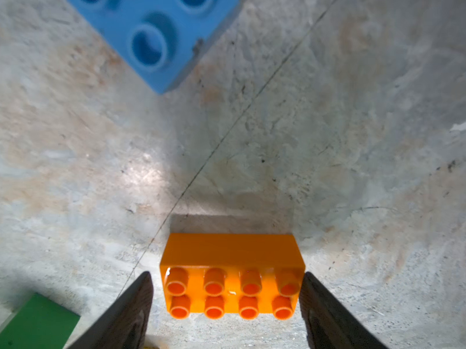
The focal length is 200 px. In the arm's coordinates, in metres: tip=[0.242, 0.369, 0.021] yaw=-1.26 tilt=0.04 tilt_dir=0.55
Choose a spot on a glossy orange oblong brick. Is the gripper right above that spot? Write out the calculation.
Glossy orange oblong brick: pixel (227, 263)
Spot straight below the gripper: (225, 284)
Error right in the picture ~ 0.001 m
Error up in the picture ~ 0.017 m
Picture right, in the arm's axes = (cos(yaw), sin(yaw)) = (cos(-1.26), sin(-1.26)) = (0.306, -0.952)
Picture up, in the arm's axes = (-sin(yaw), cos(yaw)) = (0.952, 0.306)
Move = error right * picture right + error up * picture up = 0.001 * (0.306, -0.952) + 0.017 * (0.952, 0.306) = (0.016, 0.004) m
Target = tip + move = (0.242, 0.369) + (0.016, 0.004) = (0.258, 0.373) m
Distance to move = sqrt(0.016**2 + 0.004**2) = 0.016 m
Lined up (within 0.02 m)? 0.016 < 0.02, so yes
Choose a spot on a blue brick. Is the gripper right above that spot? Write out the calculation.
Blue brick: pixel (161, 34)
Spot straight below the gripper: (225, 284)
Error right in the picture ~ -0.016 m
Error up in the picture ~ 0.094 m
Picture right, in the arm's axes = (cos(yaw), sin(yaw)) = (cos(-1.26), sin(-1.26)) = (0.306, -0.952)
Picture up, in the arm's axes = (-sin(yaw), cos(yaw)) = (0.952, 0.306)
Move = error right * picture right + error up * picture up = -0.016 * (0.306, -0.952) + 0.094 * (0.952, 0.306) = (0.085, 0.044) m
Target = tip + move = (0.242, 0.369) + (0.085, 0.044) = (0.327, 0.413) m
Distance to move = sqrt(0.085**2 + 0.044**2) = 0.096 m
Lined up (within 0.02 m)? 0.096 >= 0.02, so no
